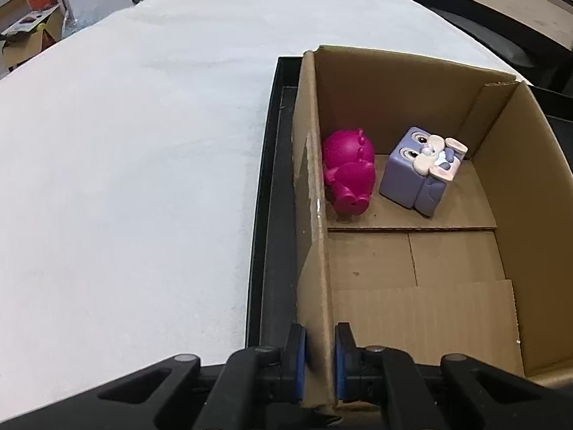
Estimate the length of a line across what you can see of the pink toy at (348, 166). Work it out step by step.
Physical size ~ 5.5 cm
Edges: (347, 130), (351, 214)
Size in pixels = sqrt((351 - 347)**2 + (214 - 130)**2) = 84 px
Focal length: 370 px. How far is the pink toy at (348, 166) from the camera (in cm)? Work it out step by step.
Distance = focal length * physical size / size in pixels = 370 * 5.5 / 84 = 24.2 cm
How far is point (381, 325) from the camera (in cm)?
21.3
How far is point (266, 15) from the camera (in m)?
0.40
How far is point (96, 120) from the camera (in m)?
0.31
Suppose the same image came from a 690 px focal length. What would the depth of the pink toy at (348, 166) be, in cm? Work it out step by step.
Distance = focal length * physical size / size in pixels = 690 * 5.5 / 84 = 45.2 cm
